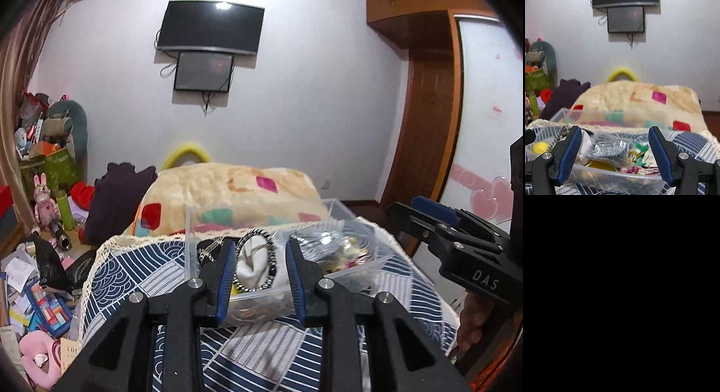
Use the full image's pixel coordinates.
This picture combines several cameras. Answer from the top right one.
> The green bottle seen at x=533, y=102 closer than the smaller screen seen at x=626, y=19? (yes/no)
yes
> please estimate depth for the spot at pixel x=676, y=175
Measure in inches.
2.5 in, roughly.
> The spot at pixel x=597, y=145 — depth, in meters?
Roughly 0.220 m from the viewpoint.
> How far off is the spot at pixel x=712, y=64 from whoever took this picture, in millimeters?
It's roughly 1299 mm from the lens.
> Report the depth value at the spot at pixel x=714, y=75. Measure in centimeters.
It's 134.3 cm away.
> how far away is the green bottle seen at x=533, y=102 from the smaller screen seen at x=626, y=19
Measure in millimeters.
Looks like 1156 mm.
